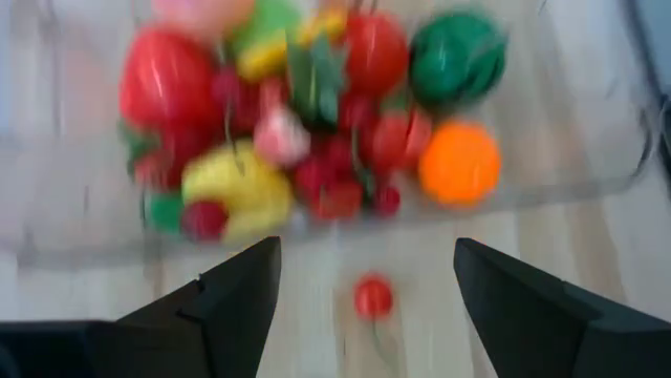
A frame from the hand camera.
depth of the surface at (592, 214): 25.2 cm
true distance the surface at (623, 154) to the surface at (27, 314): 41.5 cm
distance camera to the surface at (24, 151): 20.0 cm
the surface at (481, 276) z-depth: 8.9 cm
